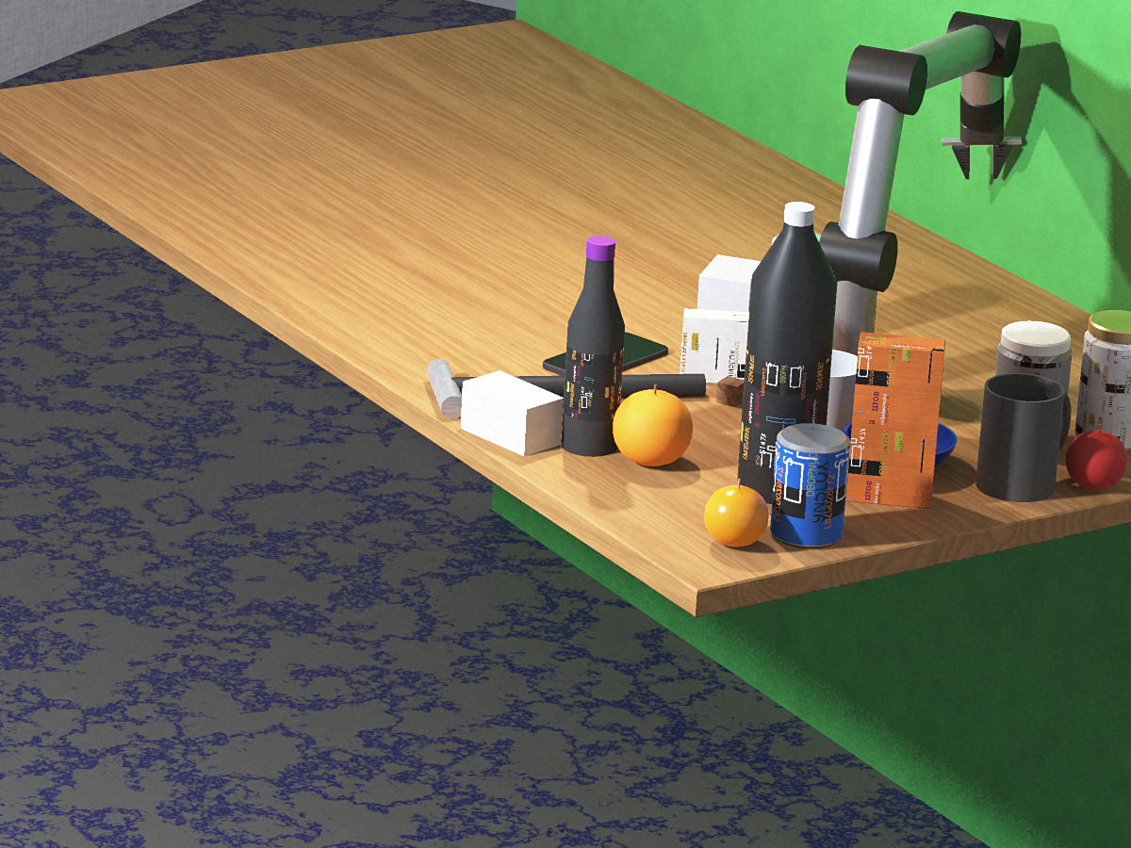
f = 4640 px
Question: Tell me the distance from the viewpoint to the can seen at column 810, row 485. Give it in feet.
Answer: approximately 15.3 ft

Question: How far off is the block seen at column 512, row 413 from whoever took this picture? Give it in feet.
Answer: approximately 16.0 ft

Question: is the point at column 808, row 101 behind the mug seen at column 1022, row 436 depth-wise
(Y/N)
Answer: Y

